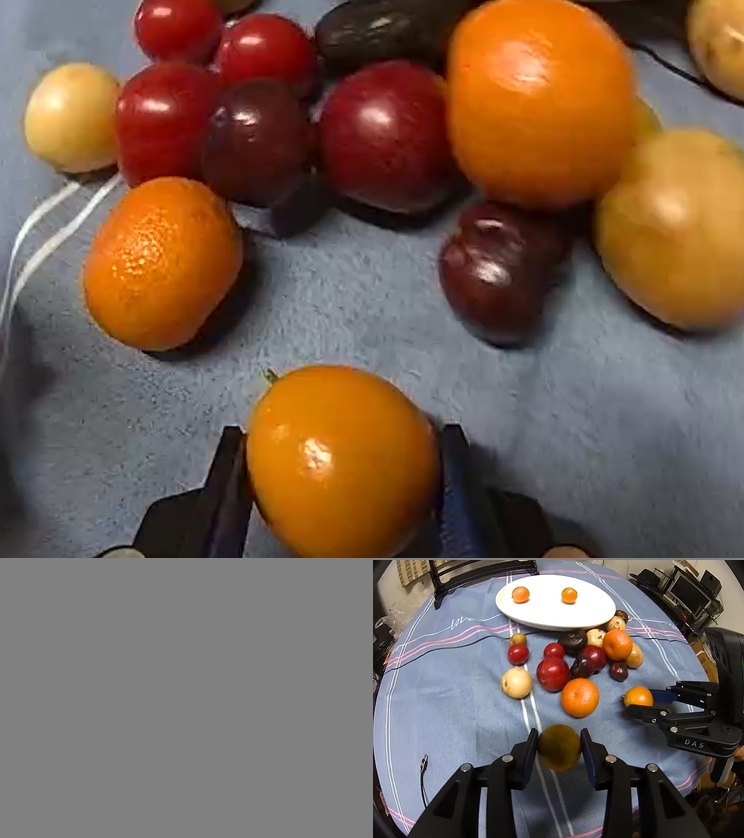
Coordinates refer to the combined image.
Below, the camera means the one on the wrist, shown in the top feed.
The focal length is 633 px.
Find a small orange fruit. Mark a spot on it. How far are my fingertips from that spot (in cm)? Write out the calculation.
Where the fingertips would meet: pixel (352, 459), depth ≈ 12.9 cm
Small orange fruit: pixel (341, 483), depth ≈ 10.1 cm
Forward = object depth − fingertip depth = 10.1 − 12.9 = -2.8 cm
Right of the fingertips ≈ -0.2 cm
Down from the fingertips ≈ -0.4 cm
Total distance = √(forward² + right² + down²) = √((-2.8)² + (-0.2)² + (-0.4)²) = 2.8 cm
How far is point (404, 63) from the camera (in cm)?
15.4
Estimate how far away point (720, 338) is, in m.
0.132
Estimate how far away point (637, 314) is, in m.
0.140
